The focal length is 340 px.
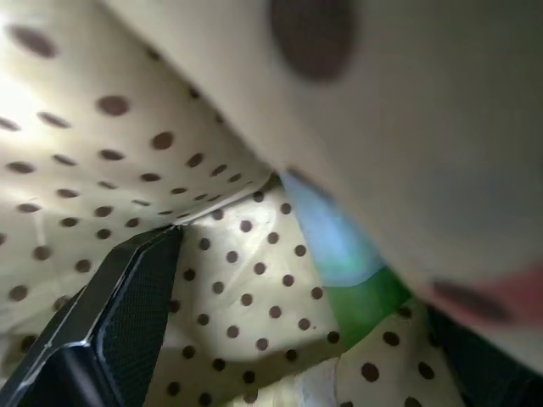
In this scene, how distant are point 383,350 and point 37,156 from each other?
8.8 centimetres

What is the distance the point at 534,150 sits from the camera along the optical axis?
46mm

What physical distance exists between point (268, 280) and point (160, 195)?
0.138ft

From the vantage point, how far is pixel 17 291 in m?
0.088

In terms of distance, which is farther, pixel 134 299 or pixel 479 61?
pixel 134 299

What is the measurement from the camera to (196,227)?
0.323 ft

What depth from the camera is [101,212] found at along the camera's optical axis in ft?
0.272

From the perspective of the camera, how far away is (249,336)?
0.095 metres

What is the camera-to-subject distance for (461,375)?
0.238ft

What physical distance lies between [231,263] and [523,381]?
0.073 metres

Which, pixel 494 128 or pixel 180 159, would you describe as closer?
pixel 494 128

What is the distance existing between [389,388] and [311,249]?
0.123 ft

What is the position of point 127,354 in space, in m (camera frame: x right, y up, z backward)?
(-0.028, -0.030, -0.066)

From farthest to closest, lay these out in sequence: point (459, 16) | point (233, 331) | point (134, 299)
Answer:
point (233, 331)
point (134, 299)
point (459, 16)

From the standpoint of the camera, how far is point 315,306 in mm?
95

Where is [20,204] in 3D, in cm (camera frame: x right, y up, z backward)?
(-6.3, 0.0, -8.4)

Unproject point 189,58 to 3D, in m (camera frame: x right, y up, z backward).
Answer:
(-0.013, 0.024, -0.056)

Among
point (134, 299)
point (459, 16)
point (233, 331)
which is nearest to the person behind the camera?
point (459, 16)

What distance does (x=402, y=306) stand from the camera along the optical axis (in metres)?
0.089

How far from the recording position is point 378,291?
8.8cm

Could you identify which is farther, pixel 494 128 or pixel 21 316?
pixel 21 316

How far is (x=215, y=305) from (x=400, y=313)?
52 millimetres
